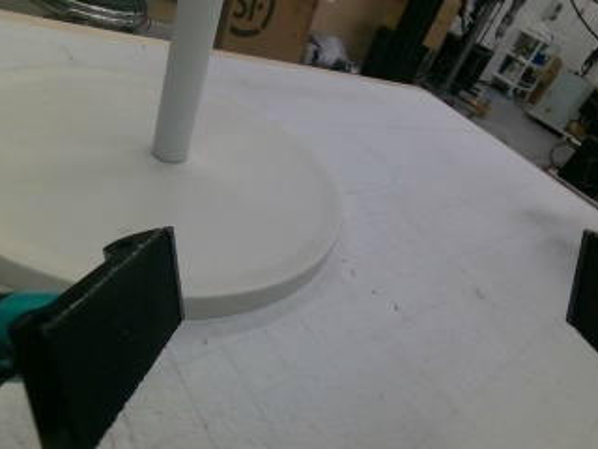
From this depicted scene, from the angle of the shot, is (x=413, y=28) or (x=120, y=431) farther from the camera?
(x=413, y=28)

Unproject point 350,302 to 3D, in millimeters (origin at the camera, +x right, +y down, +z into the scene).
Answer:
(27, 40, 209)

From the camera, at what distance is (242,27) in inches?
68.03

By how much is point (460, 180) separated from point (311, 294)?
274 mm

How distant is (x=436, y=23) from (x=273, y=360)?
237.3 cm

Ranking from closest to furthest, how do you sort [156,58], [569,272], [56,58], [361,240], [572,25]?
[361,240] → [56,58] → [569,272] → [156,58] → [572,25]

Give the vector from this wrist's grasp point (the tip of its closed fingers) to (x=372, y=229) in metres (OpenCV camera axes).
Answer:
(0.031, -0.004, 0.160)

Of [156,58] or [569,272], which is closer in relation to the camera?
[569,272]

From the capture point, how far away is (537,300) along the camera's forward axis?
0.276m

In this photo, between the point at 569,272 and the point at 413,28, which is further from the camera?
the point at 413,28

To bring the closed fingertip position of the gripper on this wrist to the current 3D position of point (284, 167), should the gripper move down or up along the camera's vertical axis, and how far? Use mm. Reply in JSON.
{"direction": "up", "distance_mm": 46}

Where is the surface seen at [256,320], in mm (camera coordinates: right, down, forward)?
(-18, 42, 180)

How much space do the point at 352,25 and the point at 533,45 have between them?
6.810 feet

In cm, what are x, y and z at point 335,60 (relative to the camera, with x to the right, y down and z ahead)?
(21.7, -95.9, 236.7)

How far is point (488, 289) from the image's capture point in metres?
0.265

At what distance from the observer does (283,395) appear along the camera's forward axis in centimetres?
15.6

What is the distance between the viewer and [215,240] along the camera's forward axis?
195 millimetres

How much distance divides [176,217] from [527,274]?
0.263 m

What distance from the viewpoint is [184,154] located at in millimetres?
233

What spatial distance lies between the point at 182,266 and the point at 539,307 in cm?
24.0

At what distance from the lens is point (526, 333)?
9.45 inches

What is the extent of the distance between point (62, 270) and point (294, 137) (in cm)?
19.7

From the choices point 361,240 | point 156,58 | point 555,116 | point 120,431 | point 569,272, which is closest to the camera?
point 120,431

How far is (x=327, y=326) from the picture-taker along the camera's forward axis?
19.1cm

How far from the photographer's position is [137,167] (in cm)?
21.9

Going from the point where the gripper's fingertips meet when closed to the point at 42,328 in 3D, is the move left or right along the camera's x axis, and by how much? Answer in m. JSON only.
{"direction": "left", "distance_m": 0.054}

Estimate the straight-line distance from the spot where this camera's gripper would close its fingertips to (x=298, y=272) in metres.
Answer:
0.089
